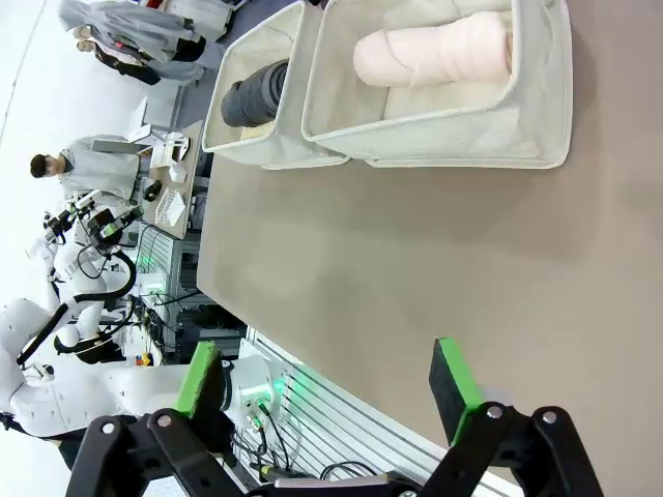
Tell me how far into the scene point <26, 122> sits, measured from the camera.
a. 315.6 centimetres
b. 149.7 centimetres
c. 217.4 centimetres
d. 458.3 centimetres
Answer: a.
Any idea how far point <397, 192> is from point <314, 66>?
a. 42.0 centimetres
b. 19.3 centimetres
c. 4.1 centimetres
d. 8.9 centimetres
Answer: b.
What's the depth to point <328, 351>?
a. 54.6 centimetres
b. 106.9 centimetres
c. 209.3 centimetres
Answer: a.
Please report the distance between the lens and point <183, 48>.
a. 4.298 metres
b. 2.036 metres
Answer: b.
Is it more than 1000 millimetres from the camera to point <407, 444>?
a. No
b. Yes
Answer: a.
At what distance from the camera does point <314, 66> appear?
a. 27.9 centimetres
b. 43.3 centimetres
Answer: b.
